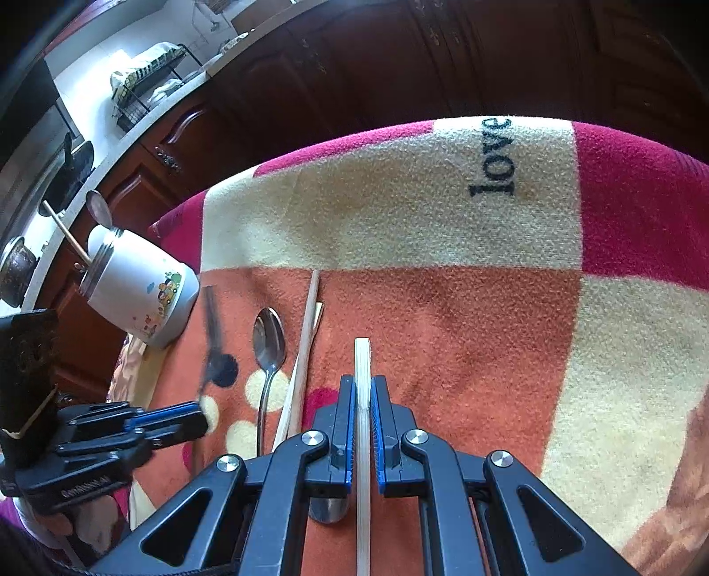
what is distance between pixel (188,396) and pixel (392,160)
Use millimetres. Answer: 249 millimetres.
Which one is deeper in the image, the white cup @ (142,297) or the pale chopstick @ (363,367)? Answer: The white cup.
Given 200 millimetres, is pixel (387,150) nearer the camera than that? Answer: Yes.
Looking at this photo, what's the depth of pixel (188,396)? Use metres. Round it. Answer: 0.21 metres.
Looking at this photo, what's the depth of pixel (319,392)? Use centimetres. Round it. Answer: 15 centimetres.
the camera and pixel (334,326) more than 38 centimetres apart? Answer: No.
